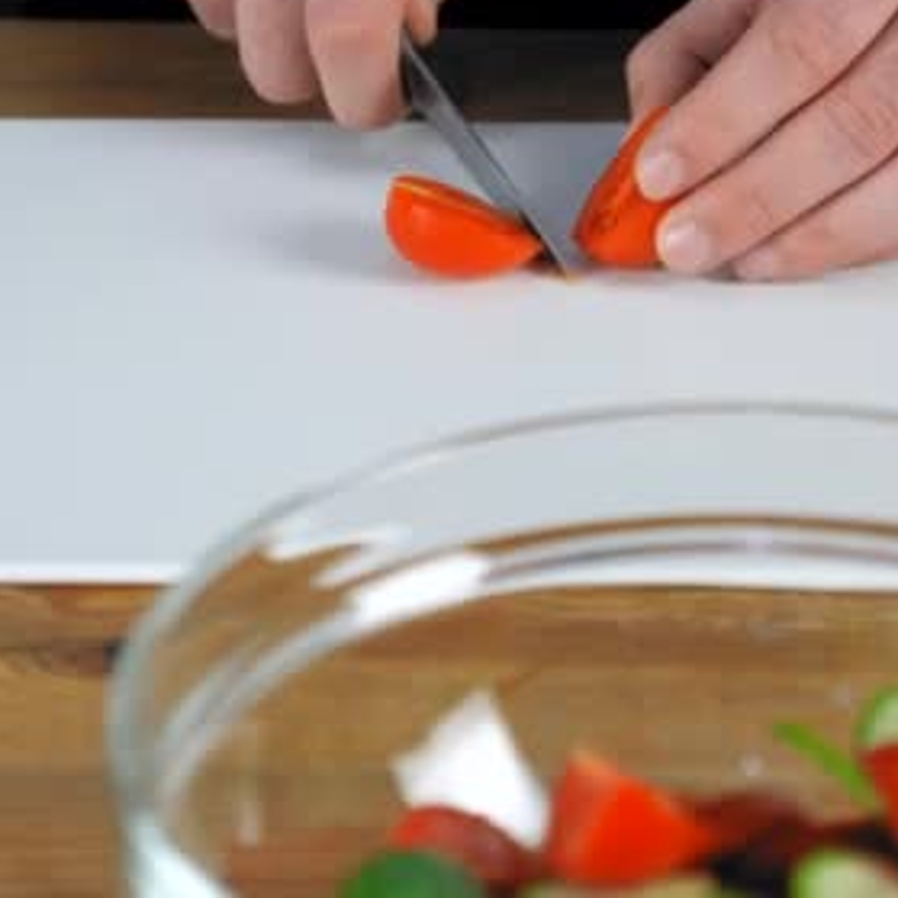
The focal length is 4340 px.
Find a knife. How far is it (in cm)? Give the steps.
Pixel: (474, 152)
Edge pixels: (400, 33), (571, 268)
Span in pixels = sqrt((571 - 400)^2 + (268 - 33)^2) = 291 px
Actual span ≈ 8.8 cm
Distance = focal length * actual span / span in pixels = 4340 * 8.8 / 291 = 131.2 cm
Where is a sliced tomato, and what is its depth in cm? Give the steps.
Pixel: (619, 828)
Edge pixels: (551, 809), (706, 851)
Span in pixels = sqrt((706 - 551)^2 + (851 - 809)^2) = 161 px
Actual span ≈ 3.2 cm
Distance = focal length * actual span / span in pixels = 4340 * 3.2 / 161 = 86.3 cm
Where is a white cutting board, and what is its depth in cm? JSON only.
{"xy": [310, 339], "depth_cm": 124.3}
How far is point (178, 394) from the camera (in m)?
1.216
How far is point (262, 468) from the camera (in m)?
1.178
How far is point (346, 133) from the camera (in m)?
1.382
